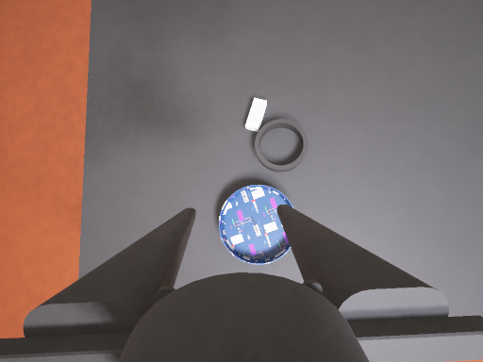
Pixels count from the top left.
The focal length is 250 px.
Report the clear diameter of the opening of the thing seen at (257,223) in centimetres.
12.5

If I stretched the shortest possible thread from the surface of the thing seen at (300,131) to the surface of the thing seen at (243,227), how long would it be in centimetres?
3.3

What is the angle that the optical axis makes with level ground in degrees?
79

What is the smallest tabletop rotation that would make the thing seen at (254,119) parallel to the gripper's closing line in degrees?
70

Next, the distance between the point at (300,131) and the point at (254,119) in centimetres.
8.5

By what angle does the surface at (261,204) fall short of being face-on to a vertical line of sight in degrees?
0

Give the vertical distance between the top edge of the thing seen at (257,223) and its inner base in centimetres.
2.6

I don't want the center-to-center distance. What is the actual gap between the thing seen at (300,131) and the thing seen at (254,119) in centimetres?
0.5

